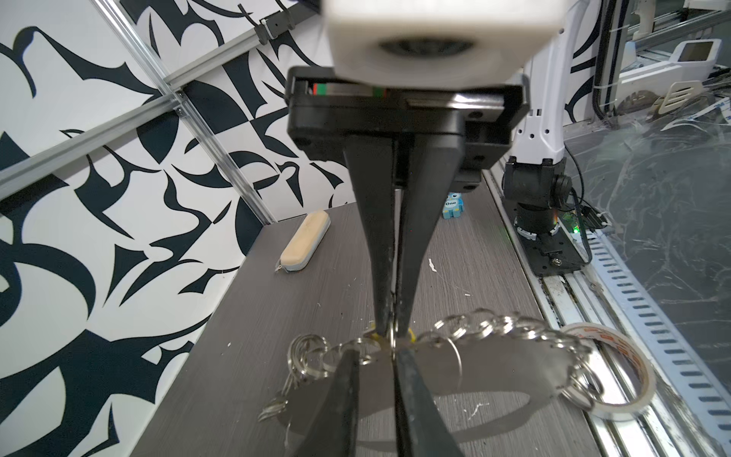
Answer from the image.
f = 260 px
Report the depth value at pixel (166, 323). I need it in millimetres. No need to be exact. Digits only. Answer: 576
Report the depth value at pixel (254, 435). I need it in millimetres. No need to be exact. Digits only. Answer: 396
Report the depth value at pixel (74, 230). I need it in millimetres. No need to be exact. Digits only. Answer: 470
